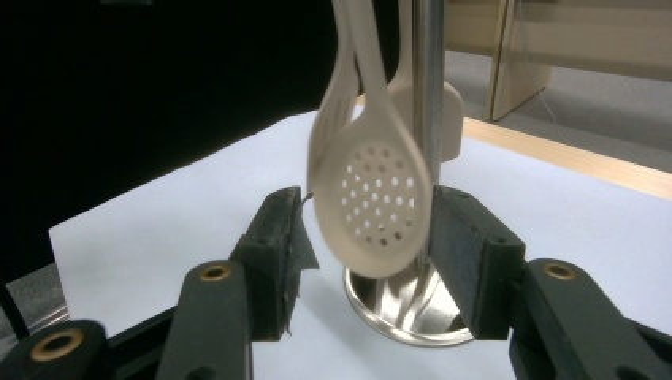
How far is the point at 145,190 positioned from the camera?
1.616 feet

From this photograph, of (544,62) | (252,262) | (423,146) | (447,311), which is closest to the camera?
(252,262)

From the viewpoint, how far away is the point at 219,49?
78.9 centimetres

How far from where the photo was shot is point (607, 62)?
133.6cm

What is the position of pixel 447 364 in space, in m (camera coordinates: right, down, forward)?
(0.082, 0.128, 0.250)

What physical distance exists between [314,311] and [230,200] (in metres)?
0.210

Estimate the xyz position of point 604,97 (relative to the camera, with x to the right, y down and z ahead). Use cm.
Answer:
(146.5, -50.4, 185.9)

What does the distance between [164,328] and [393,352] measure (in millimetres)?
233

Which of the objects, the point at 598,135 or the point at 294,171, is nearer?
the point at 294,171

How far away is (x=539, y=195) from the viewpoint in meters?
0.378

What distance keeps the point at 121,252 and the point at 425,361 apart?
0.346m

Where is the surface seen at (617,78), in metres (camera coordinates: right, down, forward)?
(1.653, -0.654, 2.004)

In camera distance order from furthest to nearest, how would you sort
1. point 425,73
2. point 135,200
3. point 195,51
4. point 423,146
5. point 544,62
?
point 544,62 > point 195,51 > point 135,200 > point 423,146 > point 425,73

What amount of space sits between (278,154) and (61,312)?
995 mm

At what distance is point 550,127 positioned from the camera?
5.611 ft

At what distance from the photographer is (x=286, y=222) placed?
0.082m

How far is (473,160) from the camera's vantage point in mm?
445

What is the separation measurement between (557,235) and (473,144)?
7.06 inches

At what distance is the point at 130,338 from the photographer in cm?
6.3

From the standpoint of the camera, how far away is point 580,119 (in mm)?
1720

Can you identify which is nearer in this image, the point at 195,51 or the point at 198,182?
the point at 198,182

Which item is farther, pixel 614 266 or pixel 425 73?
pixel 614 266

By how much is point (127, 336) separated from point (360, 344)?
23.7 centimetres
